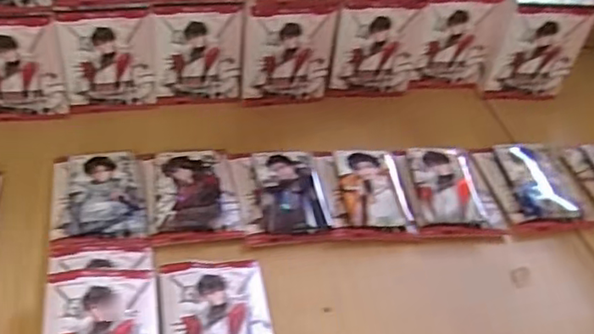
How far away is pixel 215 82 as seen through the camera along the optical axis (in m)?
0.603

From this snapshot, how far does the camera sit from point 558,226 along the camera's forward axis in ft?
1.743

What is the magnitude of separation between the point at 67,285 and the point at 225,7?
0.918ft

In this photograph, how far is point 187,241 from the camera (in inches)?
18.70

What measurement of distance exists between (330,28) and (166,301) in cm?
29.8

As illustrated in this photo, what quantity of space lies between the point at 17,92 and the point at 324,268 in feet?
1.039

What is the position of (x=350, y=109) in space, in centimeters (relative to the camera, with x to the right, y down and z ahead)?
(5.4, -5.8, 64.4)

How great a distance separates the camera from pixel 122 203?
0.480 metres

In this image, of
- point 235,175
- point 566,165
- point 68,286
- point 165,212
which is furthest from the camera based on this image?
point 566,165

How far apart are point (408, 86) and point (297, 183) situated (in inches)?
8.11

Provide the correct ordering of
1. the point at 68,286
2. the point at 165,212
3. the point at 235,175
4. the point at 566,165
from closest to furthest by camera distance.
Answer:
the point at 68,286 < the point at 165,212 < the point at 235,175 < the point at 566,165

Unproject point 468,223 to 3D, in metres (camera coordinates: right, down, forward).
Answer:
(0.137, 0.045, 0.511)

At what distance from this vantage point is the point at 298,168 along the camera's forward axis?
531 millimetres

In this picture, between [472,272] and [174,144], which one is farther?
[174,144]

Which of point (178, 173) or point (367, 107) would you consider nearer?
point (178, 173)

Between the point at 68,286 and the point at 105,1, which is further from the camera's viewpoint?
the point at 105,1

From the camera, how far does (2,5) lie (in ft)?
1.600

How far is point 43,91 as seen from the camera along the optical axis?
54.9 centimetres

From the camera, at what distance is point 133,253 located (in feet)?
1.496

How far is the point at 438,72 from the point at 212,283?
354 millimetres

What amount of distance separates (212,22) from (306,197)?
0.599ft

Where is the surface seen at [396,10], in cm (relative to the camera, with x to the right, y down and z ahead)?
(9.1, -14.4, 58.8)

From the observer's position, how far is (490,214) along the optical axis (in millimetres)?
528
